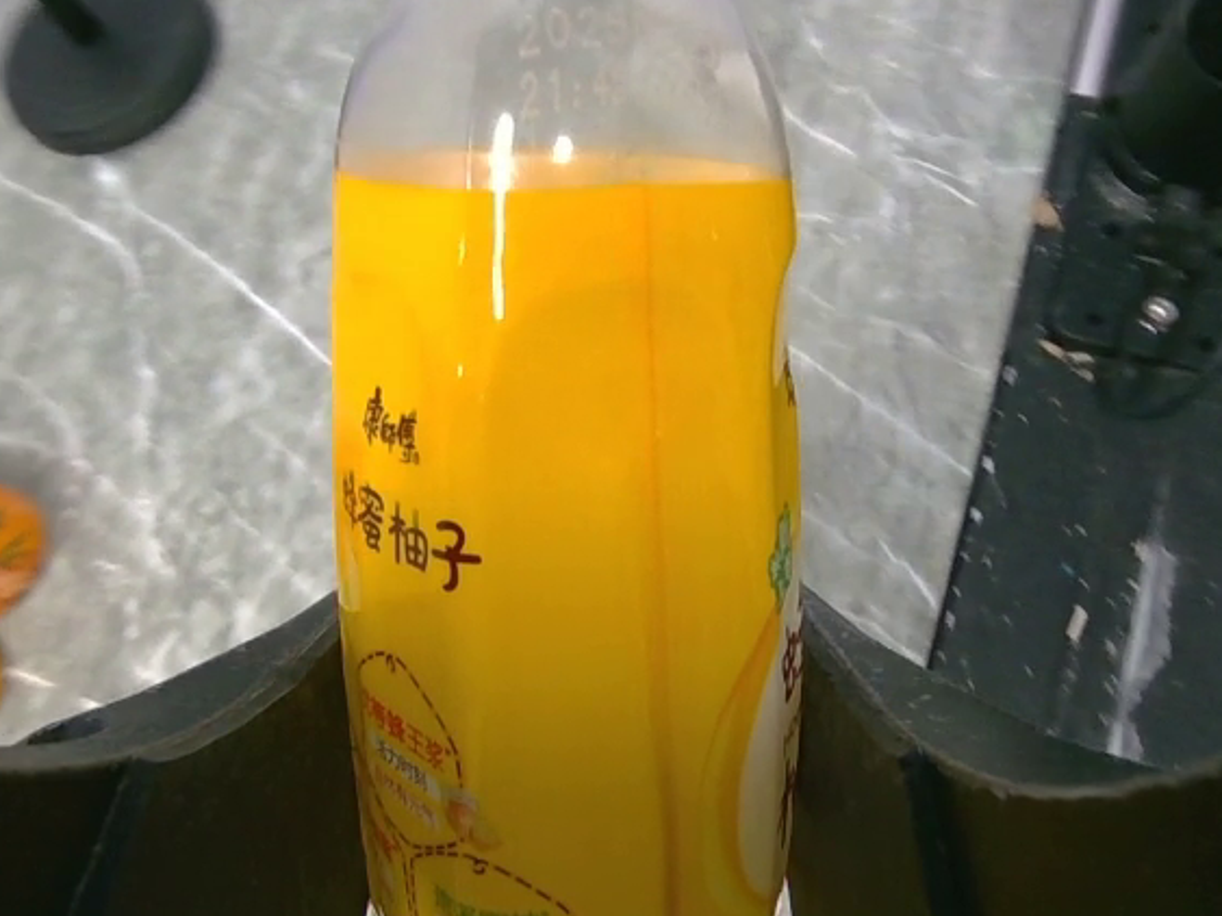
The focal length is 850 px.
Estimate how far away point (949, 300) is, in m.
0.345
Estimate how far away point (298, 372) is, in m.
0.376
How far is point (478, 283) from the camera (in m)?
0.072
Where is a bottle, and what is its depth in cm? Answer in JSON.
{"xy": [567, 480], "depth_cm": 7.6}
